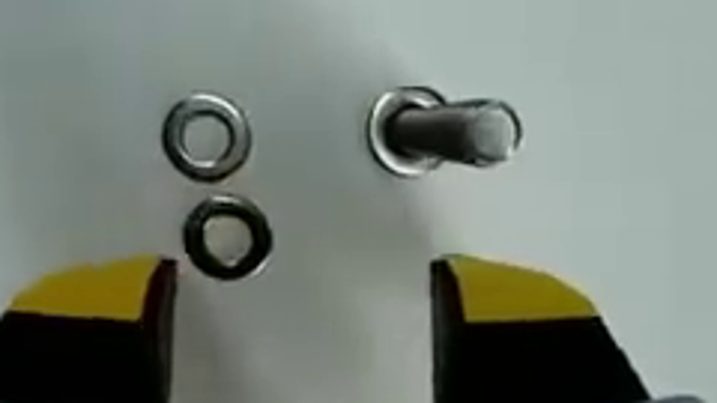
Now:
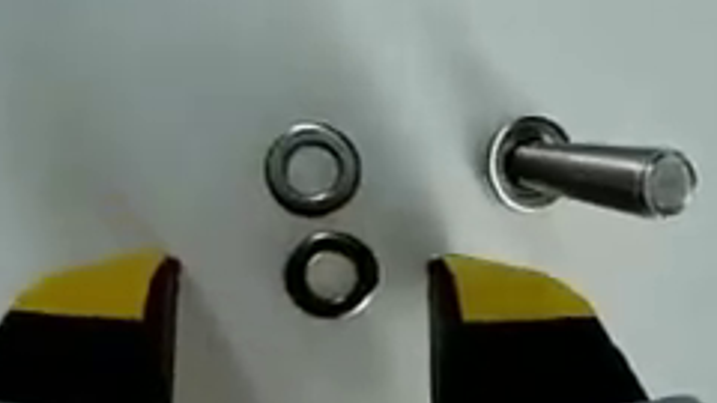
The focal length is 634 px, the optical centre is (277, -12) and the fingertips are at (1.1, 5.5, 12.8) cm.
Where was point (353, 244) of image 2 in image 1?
[247, 209]
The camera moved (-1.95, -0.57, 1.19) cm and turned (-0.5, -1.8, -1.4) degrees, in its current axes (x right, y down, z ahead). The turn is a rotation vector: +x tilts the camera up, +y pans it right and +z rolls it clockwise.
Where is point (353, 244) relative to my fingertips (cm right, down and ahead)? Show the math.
Match in image 1: (247, 209)
Lens distortion: large, but it has little effect on this depth
With the camera's turn undone = (247, 209) rotated by (0.5, 1.8, 1.4) degrees = (262, 202)
Shift in x = 262 - 353 = -91 px
Pixels from centre = 262 - 277 = -15 px
Depth = (focal length * move right - pixels from centre * move ahead) / shift = (634 * (-1.95) - (-15) * 1.19) / (-91) = (-1236.3 - (-17.85)) / (-91) = -1218.45 / (-91) = 13.4 cm
Right of the camera ~ 1.7 cm
Down from the camera ~ 5.8 cm
Offset = (right, down, depth) - fingertips = (1.7, 5.8, 13.4) - (1.1, 5.5, 12.8) = (0.6, 0.3, 0.6) cm
Between the fingers? maybe
